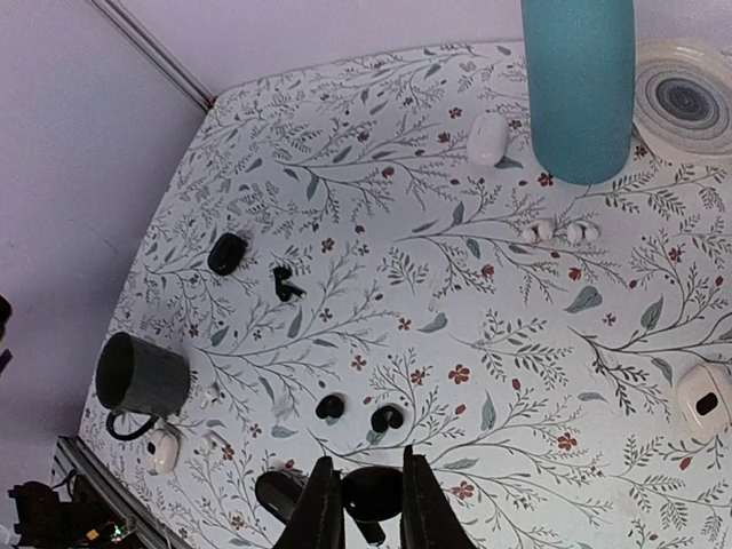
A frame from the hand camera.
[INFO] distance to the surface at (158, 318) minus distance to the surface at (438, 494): 43 centimeters.
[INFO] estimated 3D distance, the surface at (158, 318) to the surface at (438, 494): 53 centimeters.
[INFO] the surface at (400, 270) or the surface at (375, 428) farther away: The surface at (400, 270).
